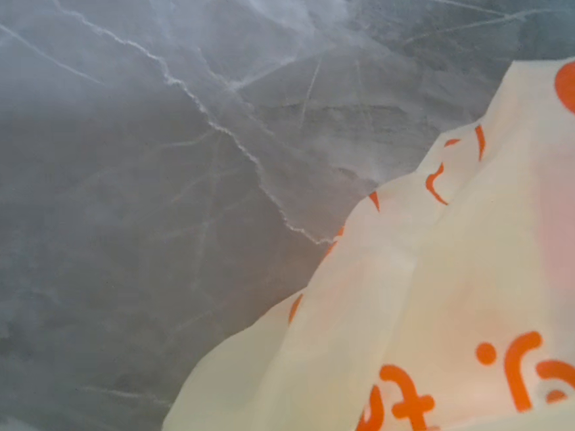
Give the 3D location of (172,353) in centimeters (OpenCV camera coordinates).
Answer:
(-3.6, 4.2, 14.6)

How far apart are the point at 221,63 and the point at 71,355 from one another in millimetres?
101

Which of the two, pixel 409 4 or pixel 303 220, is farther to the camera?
pixel 409 4

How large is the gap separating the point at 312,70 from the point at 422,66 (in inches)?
2.08

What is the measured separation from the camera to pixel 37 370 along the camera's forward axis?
13.6 centimetres

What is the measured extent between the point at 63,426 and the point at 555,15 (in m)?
0.27

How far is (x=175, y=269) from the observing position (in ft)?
0.49

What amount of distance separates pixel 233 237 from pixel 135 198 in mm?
33

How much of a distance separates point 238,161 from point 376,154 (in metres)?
0.06

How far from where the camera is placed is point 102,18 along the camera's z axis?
155mm

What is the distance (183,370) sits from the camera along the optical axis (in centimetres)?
14.7

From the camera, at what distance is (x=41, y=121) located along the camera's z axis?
0.478 feet

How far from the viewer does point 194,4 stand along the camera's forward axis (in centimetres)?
16.4

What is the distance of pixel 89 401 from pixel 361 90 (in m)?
0.14

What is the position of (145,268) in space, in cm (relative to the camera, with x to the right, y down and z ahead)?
(-4.4, 1.6, 14.8)

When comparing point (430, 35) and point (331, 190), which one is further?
point (430, 35)

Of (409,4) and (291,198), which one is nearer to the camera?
(291,198)

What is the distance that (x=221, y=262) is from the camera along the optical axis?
15.5cm

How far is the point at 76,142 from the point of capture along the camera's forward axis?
147 millimetres

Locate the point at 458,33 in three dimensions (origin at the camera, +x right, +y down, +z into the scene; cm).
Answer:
(8.0, -7.9, 20.0)

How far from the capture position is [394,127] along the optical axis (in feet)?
0.60
